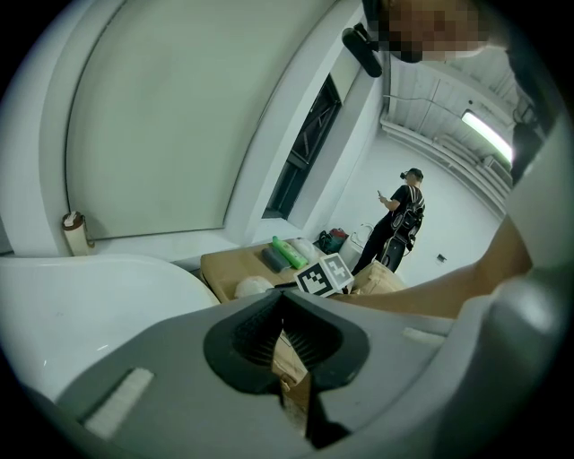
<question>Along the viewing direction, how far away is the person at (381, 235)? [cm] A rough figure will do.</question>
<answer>It's 149 centimeters away.</answer>
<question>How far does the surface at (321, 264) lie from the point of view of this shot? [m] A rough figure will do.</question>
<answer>Looks like 0.23 meters.</answer>
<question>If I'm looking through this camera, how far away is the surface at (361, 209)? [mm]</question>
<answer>That's 2475 millimeters.</answer>
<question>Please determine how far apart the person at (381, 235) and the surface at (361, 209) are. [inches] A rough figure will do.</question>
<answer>The distance is about 45 inches.</answer>
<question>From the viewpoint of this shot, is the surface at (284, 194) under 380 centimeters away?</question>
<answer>Yes</answer>
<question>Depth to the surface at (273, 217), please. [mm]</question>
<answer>That's 1501 millimeters.</answer>
